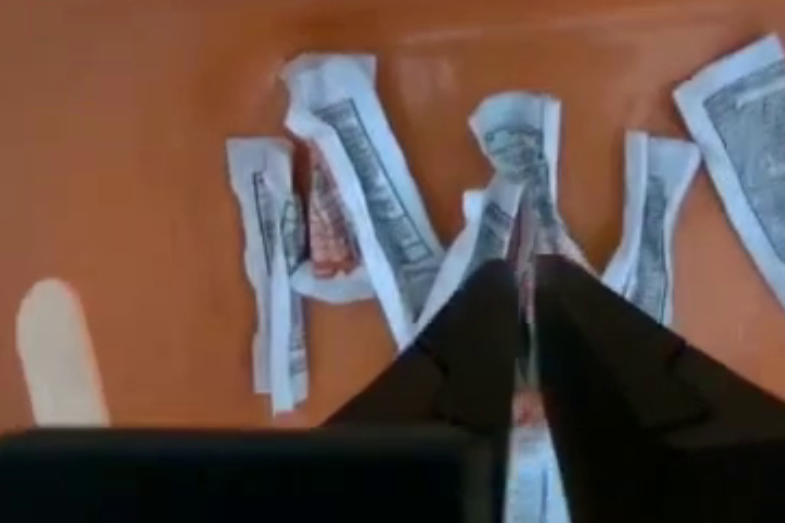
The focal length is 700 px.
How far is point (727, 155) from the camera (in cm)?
15.4
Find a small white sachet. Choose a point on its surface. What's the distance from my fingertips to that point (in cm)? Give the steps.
Where the fingertips would meet: at (520, 281), depth ≈ 10.9 cm
Small white sachet: at (259, 157), depth ≈ 15.8 cm
Ahead = object depth - fingertip depth = 15.8 - 10.9 = 4.9 cm
Right of the fingertips ≈ -5.4 cm
Down from the fingertips ≈ -1.9 cm
Distance = √(ahead² + right² + down²) = √(4.9² + (-5.4)² + (-1.9)²) = 7.5 cm
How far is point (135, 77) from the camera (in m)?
0.12
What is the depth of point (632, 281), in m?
0.16
